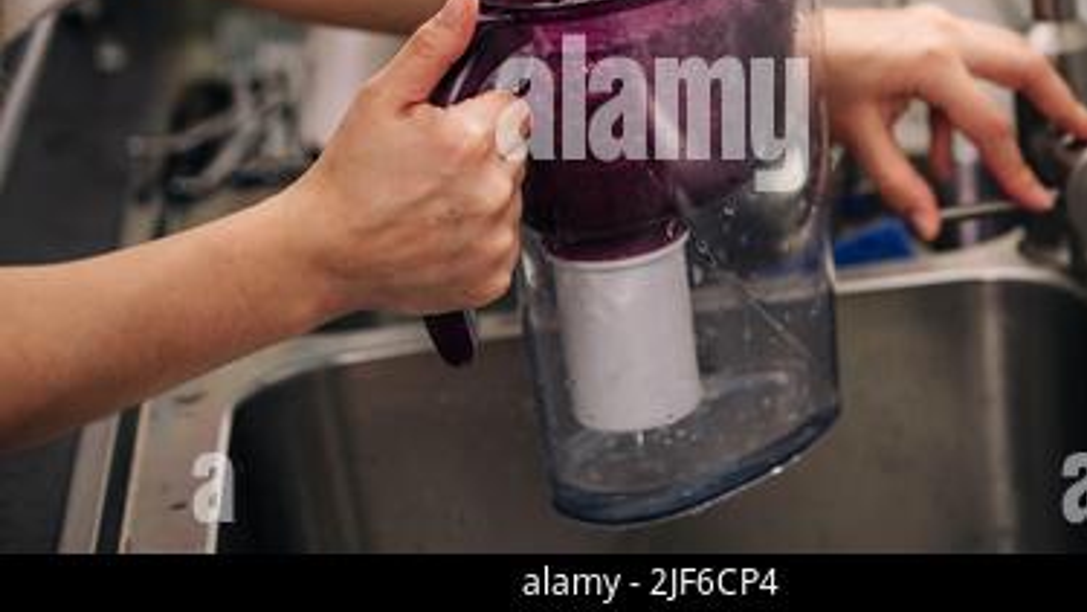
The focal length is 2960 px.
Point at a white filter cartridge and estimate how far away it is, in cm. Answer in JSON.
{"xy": [630, 340], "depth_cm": 116.6}
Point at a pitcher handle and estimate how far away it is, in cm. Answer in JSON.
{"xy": [450, 94], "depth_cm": 112.7}
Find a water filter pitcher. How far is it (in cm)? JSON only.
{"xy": [671, 198], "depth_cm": 114.8}
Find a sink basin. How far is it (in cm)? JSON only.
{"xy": [862, 488], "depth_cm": 142.8}
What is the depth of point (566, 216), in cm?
115.2
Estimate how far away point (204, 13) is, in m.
1.866
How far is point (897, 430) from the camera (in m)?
1.430
